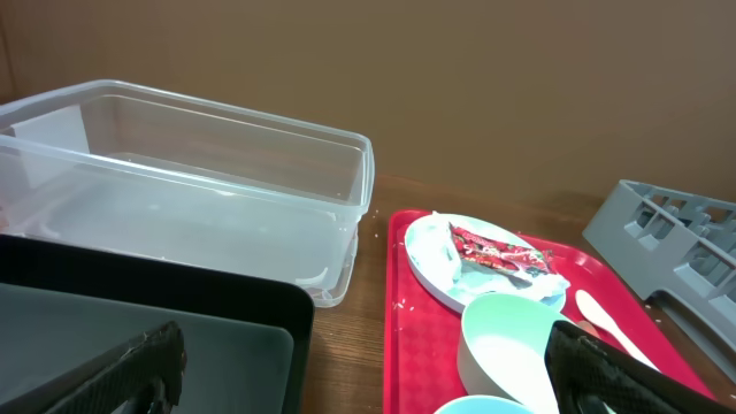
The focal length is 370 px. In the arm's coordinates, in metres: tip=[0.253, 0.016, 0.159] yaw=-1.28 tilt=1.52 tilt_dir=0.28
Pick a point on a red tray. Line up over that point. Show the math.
Red tray: pixel (422, 384)
Going straight down, the gripper lands: below the image
Gap right in the image ~ 0.085 m
Gap up in the image ~ 0.120 m
Image right, in the arm's axes = (cos(yaw), sin(yaw)) = (cos(-1.28), sin(-1.28)) = (0.287, -0.958)
Image up, in the arm's axes = (-sin(yaw), cos(yaw)) = (0.958, 0.287)
Move = gap right * image right + gap up * image up = 0.085 * (0.287, -0.958) + 0.120 * (0.958, 0.287) = (0.139, -0.047) m
Goal = tip + move = (0.253, 0.016) + (0.139, -0.047) = (0.392, -0.031) m
Distance to move = sqrt(0.139**2 + (-0.047)**2) = 0.147 m
Already lined up (within 0.02 m)? 0.147 >= 0.02, so no
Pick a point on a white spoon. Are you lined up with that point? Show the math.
White spoon: pixel (593, 312)
Going straight down, the gripper lands: below the image
Gap right in the image ~ 0.291 m
Gap up in the image ~ 0.234 m
Image right, in the arm's axes = (cos(yaw), sin(yaw)) = (cos(-1.28), sin(-1.28)) = (0.287, -0.958)
Image up, in the arm's axes = (-sin(yaw), cos(yaw)) = (0.958, 0.287)
Move = gap right * image right + gap up * image up = 0.291 * (0.287, -0.958) + 0.234 * (0.958, 0.287) = (0.308, -0.212) m
Goal = tip + move = (0.253, 0.016) + (0.308, -0.212) = (0.561, -0.196) m
Distance to move = sqrt(0.308**2 + (-0.212)**2) = 0.374 m
Lined up (within 0.02 m)? 0.374 >= 0.02, so no
